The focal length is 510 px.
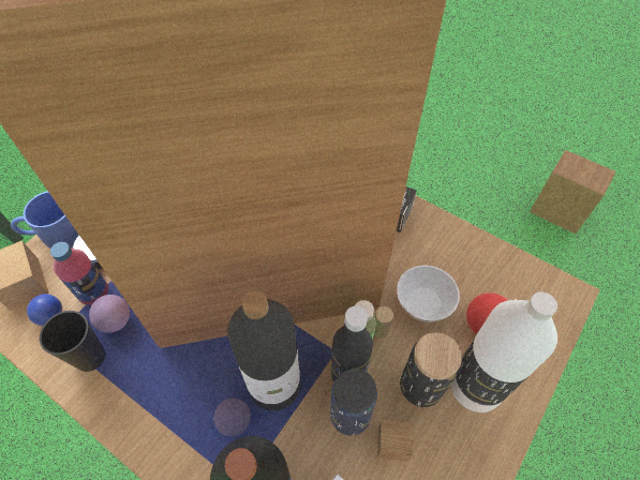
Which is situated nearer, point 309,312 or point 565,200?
point 309,312

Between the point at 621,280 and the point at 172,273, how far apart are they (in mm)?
1860

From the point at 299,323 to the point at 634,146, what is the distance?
7.000 feet

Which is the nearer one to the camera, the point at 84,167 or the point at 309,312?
the point at 84,167

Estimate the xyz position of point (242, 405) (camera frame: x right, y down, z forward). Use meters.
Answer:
(-0.121, 0.259, 0.799)

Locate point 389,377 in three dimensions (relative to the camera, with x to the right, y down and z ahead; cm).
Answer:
(11.8, 23.4, 87.1)

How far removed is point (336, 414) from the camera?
2.466ft

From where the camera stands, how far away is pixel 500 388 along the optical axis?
2.408ft

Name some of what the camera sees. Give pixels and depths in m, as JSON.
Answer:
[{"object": "mug", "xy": [44, 215], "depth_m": 1.024}, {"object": "bowl", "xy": [428, 294], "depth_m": 0.953}, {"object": "ball", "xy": [109, 313], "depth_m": 0.869}, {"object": "box", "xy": [14, 275], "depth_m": 0.902}]

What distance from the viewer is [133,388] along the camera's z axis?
86.0 cm

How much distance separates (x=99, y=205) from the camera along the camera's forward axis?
22.13 inches

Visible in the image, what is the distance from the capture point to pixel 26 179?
7.395 feet

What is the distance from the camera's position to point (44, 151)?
0.485 metres

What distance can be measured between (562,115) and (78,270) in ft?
7.681

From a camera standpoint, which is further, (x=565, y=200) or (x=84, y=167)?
(x=565, y=200)

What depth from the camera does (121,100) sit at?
45.4 centimetres

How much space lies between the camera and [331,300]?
34.47 inches

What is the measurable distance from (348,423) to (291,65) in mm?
522
